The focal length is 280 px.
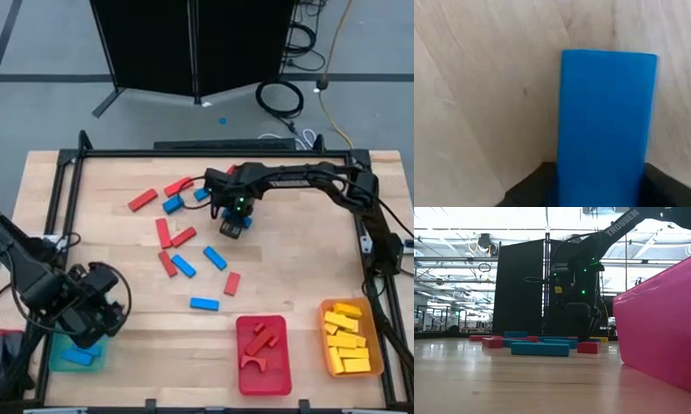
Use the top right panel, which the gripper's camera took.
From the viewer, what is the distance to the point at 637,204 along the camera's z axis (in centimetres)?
9.2

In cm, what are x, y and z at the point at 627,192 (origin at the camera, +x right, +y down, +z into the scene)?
(2.6, 3.0, 9.1)

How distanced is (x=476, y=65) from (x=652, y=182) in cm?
6.8

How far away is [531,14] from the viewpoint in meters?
0.090

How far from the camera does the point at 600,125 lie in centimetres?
8.8

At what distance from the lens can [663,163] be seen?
0.098m

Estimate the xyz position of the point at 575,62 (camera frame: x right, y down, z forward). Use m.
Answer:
(0.007, -0.012, 0.085)

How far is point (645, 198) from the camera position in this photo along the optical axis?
88 millimetres

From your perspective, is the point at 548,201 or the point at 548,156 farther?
the point at 548,156

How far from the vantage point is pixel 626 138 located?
88 millimetres

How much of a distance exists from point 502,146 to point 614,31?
5.4 cm

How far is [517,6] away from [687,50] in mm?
56

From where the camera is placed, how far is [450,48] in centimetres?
9.4

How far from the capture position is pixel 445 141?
0.101m

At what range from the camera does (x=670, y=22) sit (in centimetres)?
8.7

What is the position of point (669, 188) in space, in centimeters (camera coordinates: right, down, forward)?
(3.4, 2.5, 7.7)

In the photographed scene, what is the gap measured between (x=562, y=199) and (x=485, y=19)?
0.063 metres

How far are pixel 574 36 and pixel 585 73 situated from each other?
13 mm

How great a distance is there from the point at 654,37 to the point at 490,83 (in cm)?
5.5

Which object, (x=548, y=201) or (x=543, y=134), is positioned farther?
(x=543, y=134)
